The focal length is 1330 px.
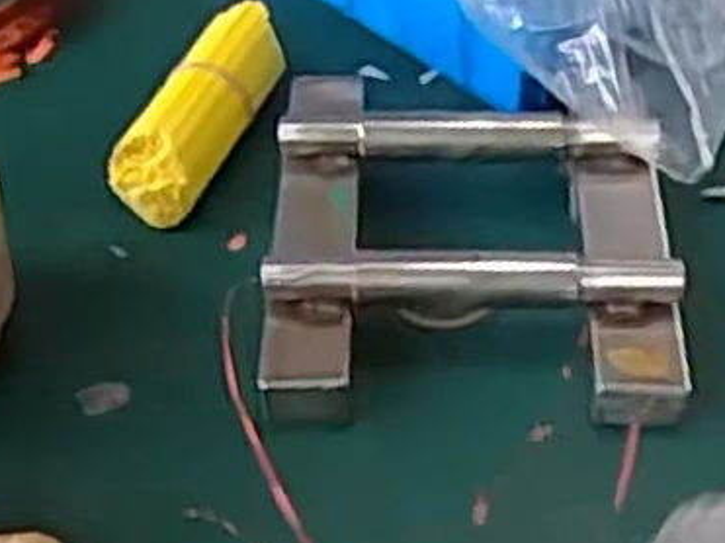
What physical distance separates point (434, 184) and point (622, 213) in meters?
0.092

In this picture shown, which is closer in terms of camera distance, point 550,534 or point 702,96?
point 550,534

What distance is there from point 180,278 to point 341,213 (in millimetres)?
83

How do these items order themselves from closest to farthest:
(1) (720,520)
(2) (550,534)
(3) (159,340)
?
(1) (720,520) → (2) (550,534) → (3) (159,340)

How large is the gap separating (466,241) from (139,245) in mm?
157

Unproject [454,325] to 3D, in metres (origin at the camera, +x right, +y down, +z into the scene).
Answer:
(0.040, 0.023, 0.584)

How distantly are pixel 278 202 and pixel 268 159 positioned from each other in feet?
0.088

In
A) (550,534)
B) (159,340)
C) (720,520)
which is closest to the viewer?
(720,520)

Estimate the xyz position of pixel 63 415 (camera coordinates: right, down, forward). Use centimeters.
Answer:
(-12.3, 5.9, 55.5)

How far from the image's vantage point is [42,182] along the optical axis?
64.8cm

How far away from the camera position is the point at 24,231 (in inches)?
24.99

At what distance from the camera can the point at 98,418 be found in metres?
0.557

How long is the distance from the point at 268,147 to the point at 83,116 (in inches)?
4.13

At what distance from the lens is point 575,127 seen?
0.610 metres

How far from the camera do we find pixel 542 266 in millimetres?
557

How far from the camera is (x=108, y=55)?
0.720 m

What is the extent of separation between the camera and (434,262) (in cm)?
55.8

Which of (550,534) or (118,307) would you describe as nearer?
(550,534)

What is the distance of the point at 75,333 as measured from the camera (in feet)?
1.925

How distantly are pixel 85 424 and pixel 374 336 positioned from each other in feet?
0.417

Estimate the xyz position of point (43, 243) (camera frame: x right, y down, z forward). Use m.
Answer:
(-0.151, -0.014, 0.631)

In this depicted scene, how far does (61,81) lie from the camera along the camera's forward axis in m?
0.705

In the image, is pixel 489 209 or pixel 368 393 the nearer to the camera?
pixel 368 393
